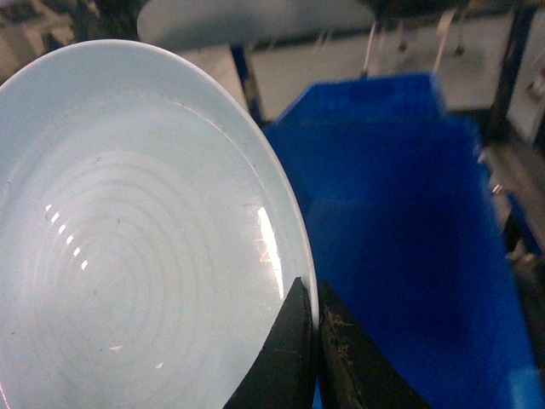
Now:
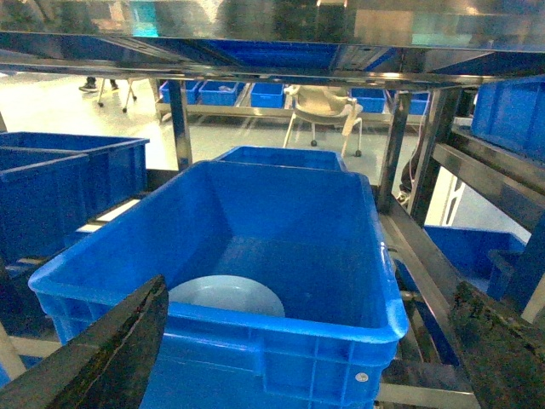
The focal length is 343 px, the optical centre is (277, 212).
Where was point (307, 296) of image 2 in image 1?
[400, 279]
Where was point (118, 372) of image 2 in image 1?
on the gripper
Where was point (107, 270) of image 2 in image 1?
hidden
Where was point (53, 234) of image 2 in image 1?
hidden
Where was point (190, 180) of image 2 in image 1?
hidden
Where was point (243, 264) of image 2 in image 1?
[325, 239]
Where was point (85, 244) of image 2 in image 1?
hidden
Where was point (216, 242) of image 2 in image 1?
hidden
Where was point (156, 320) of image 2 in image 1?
on the gripper
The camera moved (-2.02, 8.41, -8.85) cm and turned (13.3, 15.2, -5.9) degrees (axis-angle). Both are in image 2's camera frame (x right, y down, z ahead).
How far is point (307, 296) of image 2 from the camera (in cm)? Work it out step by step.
Same point in image 1: (400, 279)
Lens distortion: small
Corrected for the turn = (400, 279) rotated by (-13.3, -15.2, 5.9) degrees = (298, 369)
Shift in y = 369 - 296 = 73 px
Pixels from centre = 369 - 212 = 157 px
Depth = (focal length * move down - pixels from centre * move ahead) / shift = (343 * 8.41 - 157 * (-8.85)) / 73 = (2884.63 - (-1389.45)) / 73 = 4274.08 / 73 = 58.5 cm
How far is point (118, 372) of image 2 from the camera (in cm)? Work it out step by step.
Same point in image 1: it moves with the camera, so can't triangulate
Estimated depth: about 7.4 cm
